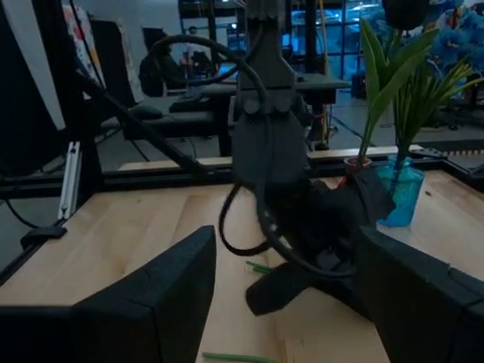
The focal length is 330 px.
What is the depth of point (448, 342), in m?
0.061
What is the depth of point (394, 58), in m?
0.325
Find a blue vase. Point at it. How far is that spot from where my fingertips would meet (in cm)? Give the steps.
Where the fingertips would meet: pixel (288, 238), depth ≈ 10.9 cm
Blue vase: pixel (400, 179), depth ≈ 46.0 cm
Forward = object depth - fingertip depth = 46.0 - 10.9 = 35.1 cm
Right of the fingertips ≈ 19.2 cm
Down from the fingertips ≈ -2.3 cm
Distance = sqrt(forward^2 + right^2 + down^2) = sqrt(35.1^2 + 19.2^2 + (-2.3)^2) = 40.1 cm
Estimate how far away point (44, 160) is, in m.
3.350
